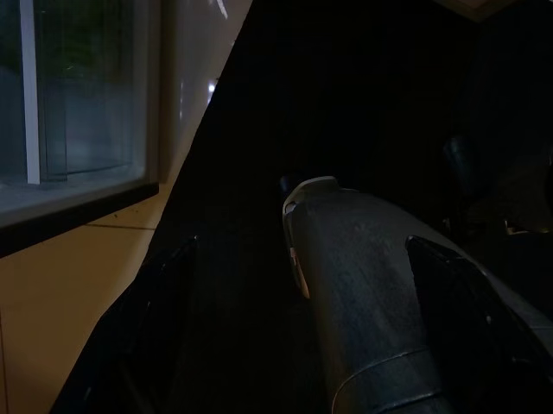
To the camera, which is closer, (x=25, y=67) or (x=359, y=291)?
(x=359, y=291)

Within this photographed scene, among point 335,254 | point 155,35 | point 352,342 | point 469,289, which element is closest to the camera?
point 469,289

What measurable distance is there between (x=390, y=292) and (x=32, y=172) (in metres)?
0.325

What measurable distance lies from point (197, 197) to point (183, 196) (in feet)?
0.078

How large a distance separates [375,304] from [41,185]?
1.058ft

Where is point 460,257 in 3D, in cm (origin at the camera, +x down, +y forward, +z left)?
(1.3, 8.9, -4.8)

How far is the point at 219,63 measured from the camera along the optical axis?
55.7 cm

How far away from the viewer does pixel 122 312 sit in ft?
0.242

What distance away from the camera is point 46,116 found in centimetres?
31.8

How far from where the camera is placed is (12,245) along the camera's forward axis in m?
0.269

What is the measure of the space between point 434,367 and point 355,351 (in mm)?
24

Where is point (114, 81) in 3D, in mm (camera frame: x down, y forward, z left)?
(-169, 457, 212)

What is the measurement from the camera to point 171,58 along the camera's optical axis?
0.551 meters

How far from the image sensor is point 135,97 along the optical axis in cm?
49.8

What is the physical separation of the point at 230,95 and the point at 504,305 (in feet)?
1.777

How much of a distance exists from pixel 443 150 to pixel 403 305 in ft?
1.785

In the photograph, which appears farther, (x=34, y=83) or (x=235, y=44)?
(x=235, y=44)

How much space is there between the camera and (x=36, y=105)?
0.300m

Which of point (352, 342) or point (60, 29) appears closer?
point (352, 342)

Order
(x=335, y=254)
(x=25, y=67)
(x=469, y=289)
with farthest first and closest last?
1. (x=25, y=67)
2. (x=335, y=254)
3. (x=469, y=289)

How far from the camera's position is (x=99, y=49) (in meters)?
0.424

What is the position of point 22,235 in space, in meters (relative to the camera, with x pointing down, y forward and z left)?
(0.021, 0.277, 0.203)

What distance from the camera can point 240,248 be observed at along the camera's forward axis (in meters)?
0.629
